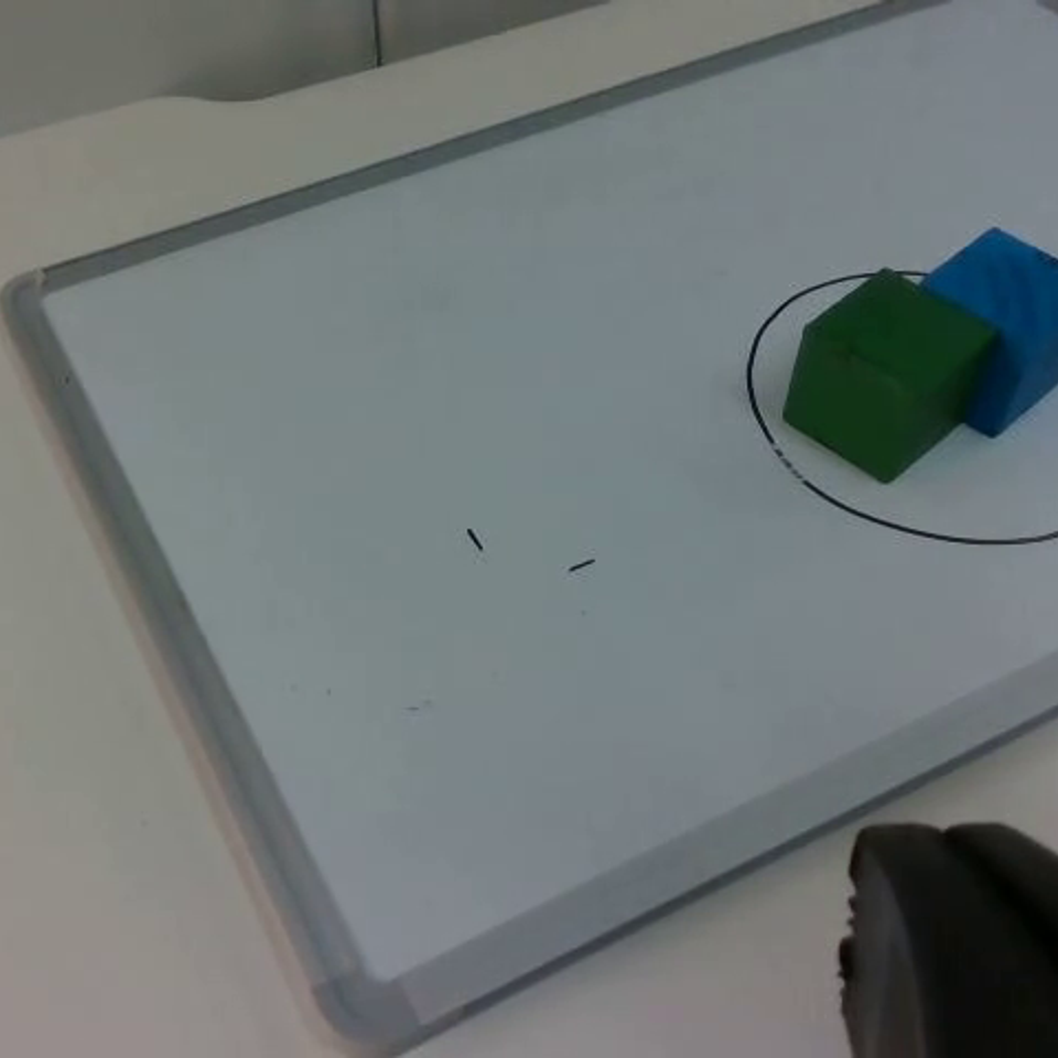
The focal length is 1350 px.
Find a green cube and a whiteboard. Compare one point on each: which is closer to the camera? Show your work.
Green cube: at (893, 358), depth ≈ 48.6 cm
Whiteboard: at (349, 384), depth ≈ 56.7 cm
Comparison: 48.6 < 56.7
Closer to the camera: green cube
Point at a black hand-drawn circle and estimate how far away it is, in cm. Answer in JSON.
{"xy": [761, 419], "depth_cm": 54.0}
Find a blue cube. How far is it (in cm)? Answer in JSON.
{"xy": [1034, 298], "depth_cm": 50.1}
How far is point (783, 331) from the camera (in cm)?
57.5
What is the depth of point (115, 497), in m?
0.530
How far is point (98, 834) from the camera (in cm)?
43.2
